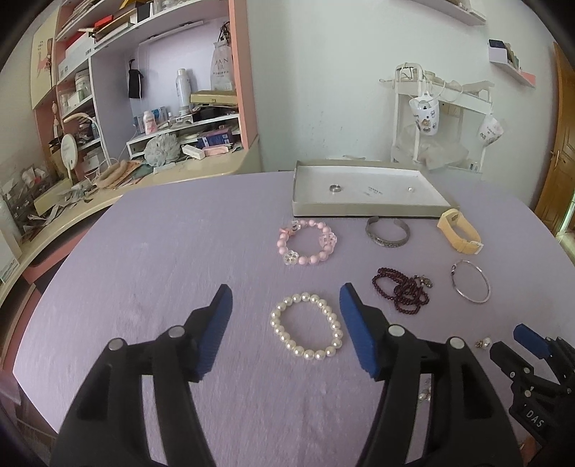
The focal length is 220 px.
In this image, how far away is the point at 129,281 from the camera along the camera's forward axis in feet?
0.82

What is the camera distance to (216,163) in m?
0.59

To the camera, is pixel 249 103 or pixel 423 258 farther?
pixel 249 103

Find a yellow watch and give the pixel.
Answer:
(459, 232)

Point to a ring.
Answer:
(335, 188)

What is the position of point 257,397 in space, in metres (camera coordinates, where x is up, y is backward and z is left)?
(-0.135, -0.145, 0.024)

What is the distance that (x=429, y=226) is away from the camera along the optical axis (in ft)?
0.99

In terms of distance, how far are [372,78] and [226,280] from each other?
36.68 inches

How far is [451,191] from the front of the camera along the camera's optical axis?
394mm

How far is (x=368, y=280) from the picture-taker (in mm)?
235

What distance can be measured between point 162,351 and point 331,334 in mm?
164

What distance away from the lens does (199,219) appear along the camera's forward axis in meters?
0.35

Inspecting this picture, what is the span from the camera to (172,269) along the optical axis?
0.871ft

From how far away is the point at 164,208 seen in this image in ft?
1.29

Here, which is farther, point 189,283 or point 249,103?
point 249,103

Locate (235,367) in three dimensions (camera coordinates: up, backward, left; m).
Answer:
(-0.118, -0.168, 0.045)

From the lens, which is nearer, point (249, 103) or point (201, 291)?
point (201, 291)

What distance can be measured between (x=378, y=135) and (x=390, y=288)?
0.86m

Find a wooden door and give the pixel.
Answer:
(561,151)

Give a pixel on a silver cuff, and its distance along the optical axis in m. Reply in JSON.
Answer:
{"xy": [387, 236], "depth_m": 0.291}

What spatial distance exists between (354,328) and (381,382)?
0.12 m

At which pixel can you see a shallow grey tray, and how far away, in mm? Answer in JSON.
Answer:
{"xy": [363, 209], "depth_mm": 319}

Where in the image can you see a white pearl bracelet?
(306,326)
